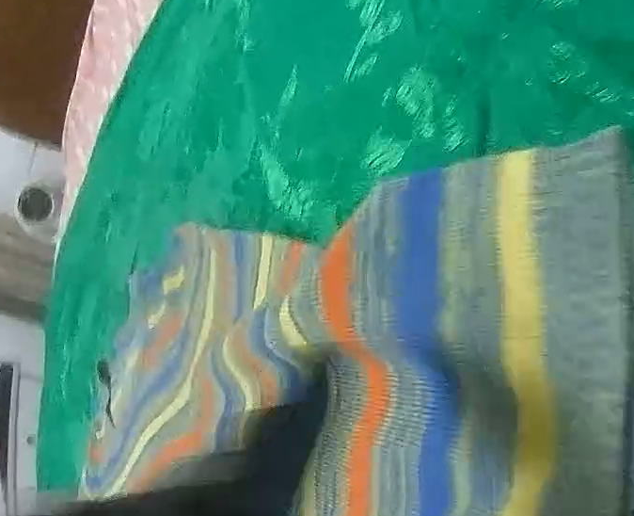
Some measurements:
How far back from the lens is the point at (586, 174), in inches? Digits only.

4.3

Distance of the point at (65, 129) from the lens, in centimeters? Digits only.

183.2

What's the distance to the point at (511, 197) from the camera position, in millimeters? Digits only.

124

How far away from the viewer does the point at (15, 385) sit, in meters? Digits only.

2.327

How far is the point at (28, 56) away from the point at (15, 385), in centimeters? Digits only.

139.6

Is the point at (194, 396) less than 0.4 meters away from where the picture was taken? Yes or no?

yes

